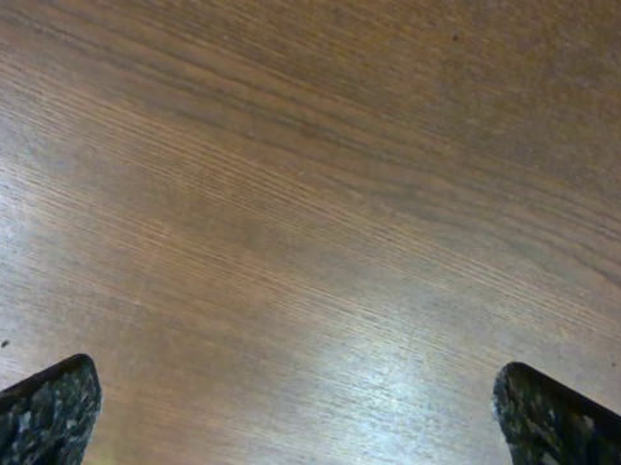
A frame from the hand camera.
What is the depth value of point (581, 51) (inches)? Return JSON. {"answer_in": 6.9}
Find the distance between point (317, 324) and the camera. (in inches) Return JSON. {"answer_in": 8.9}
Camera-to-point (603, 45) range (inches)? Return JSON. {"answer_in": 6.8}
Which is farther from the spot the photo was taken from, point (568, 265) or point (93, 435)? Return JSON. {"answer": "point (93, 435)"}
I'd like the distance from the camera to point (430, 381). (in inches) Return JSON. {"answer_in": 9.6}
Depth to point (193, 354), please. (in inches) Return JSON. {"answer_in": 9.1}
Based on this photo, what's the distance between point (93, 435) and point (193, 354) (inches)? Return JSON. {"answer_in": 3.6}
